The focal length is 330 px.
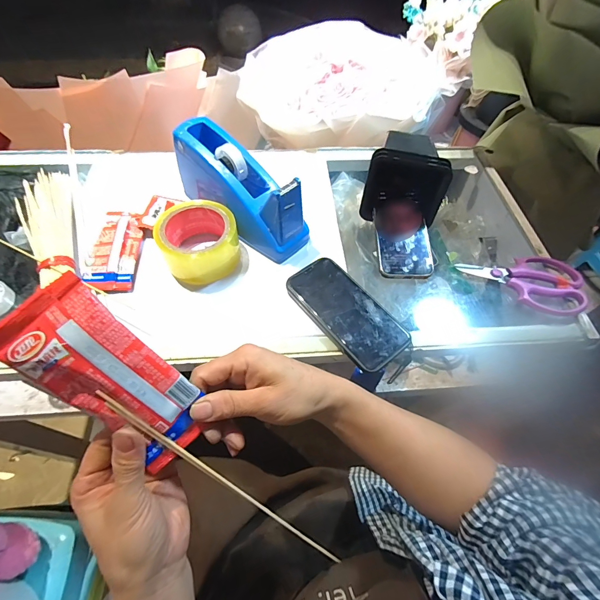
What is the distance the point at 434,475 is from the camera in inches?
10.87

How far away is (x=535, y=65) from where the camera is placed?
510 mm

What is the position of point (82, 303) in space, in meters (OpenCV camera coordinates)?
(-0.131, 0.002, 0.197)

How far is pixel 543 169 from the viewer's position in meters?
0.619

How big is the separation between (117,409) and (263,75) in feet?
2.845

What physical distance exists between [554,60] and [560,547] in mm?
597

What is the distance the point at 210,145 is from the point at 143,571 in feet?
1.477

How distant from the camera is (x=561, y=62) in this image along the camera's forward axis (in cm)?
46.3

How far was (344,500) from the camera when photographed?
1.549 feet

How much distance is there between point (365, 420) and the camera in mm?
280

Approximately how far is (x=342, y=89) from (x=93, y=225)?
622 mm

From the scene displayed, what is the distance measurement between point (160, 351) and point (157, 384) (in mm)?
170

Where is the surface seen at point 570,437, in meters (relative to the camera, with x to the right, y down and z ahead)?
(0.672, 0.342, 0.814)

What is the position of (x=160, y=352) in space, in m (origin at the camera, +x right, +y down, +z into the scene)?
(-0.160, 0.061, 0.377)

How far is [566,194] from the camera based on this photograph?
62.7cm

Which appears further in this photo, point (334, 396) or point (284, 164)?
point (284, 164)

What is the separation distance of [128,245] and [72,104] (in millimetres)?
423

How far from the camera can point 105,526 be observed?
8.41 inches

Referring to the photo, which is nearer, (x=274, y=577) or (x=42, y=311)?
(x=42, y=311)

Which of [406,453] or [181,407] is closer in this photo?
[181,407]

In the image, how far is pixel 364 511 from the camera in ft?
1.404

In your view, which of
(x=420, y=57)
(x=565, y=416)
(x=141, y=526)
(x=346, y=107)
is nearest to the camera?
(x=141, y=526)

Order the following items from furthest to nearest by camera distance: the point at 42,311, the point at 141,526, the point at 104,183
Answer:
the point at 104,183 > the point at 141,526 > the point at 42,311
